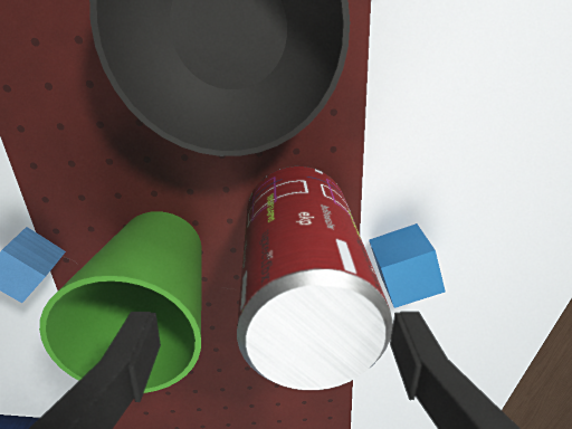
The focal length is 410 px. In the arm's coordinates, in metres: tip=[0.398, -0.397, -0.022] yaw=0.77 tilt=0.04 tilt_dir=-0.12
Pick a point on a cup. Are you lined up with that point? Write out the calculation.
Cup: at (104, 306)
Where the gripper would land: (275, 316)
Gap right in the image ~ -0.103 m
Gap up in the image ~ -0.056 m (measured parallel to the ground, though from here the point appears above the landing spot)
Image right, in the arm's axes = (cos(yaw), sin(yaw)) = (cos(0.77), sin(0.77)) = (0.718, 0.696)
Image up, in the arm's axes = (-sin(yaw), cos(yaw)) = (-0.696, 0.718)
Move = gap right * image right + gap up * image up = -0.103 * (0.718, 0.696) + (-0.056) * (-0.696, 0.718) = (-0.035, -0.112) m
New position = tip + move = (0.398, -0.397) + (-0.035, -0.112) = (0.363, -0.509) m
Length of the move = sqrt((-0.035)**2 + (-0.112)**2) = 0.117 m
Lined up (within 0.02 m)? 0.117 >= 0.02, so no
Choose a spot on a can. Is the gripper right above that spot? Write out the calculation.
Can: at (307, 285)
Where the gripper would land: (275, 316)
Gap right in the image ~ 0.013 m
Gap up in the image ~ 0.015 m
Image right, in the arm's axes = (cos(yaw), sin(yaw)) = (cos(0.77), sin(0.77)) = (0.718, 0.696)
Image up, in the arm's axes = (-sin(yaw), cos(yaw)) = (-0.696, 0.718)
Move = gap right * image right + gap up * image up = 0.013 * (0.718, 0.696) + 0.015 * (-0.696, 0.718) = (-0.001, 0.020) m
New position = tip + move = (0.398, -0.397) + (-0.001, 0.020) = (0.397, -0.377) m
Length of the move = sqrt((-0.001)**2 + 0.020**2) = 0.02002 m
Lined up (within 0.02 m)? 0.02002 >= 0.02, so no
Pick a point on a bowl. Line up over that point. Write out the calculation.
Bowl: at (222, 66)
Where the gripper would land: (275, 316)
Gap right in the image ~ -0.027 m
Gap up in the image ~ 0.079 m
Image right, in the arm's axes = (cos(yaw), sin(yaw)) = (cos(0.77), sin(0.77)) = (0.718, 0.696)
Image up, in the arm's axes = (-sin(yaw), cos(yaw)) = (-0.696, 0.718)
Move = gap right * image right + gap up * image up = -0.027 * (0.718, 0.696) + 0.079 * (-0.696, 0.718) = (-0.074, 0.038) m
New position = tip + move = (0.398, -0.397) + (-0.074, 0.038) = (0.324, -0.359) m
Length of the move = sqrt((-0.074)**2 + 0.038**2) = 0.083 m
Lined up before moving (within 0.02 m)? 0.083 >= 0.02, so no
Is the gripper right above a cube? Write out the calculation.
Cube: at (408, 265)
Where the gripper would land: (275, 316)
Gap right in the image ~ 0.087 m
Gap up in the image ~ -0.037 m (measured parallel to the ground, though from here the point appears above the landing spot)
Image right, in the arm's axes = (cos(yaw), sin(yaw)) = (cos(0.77), sin(0.77)) = (0.718, 0.696)
Image up, in the arm's axes = (-sin(yaw), cos(yaw)) = (-0.696, 0.718)
Move = gap right * image right + gap up * image up = 0.087 * (0.718, 0.696) + (-0.037) * (-0.696, 0.718) = (0.088, 0.034) m
New position = tip + move = (0.398, -0.397) + (0.088, 0.034) = (0.486, -0.363) m
Length of the move = sqrt(0.088**2 + 0.034**2) = 0.094 m
Lined up (within 0.02 m)? 0.094 >= 0.02, so no
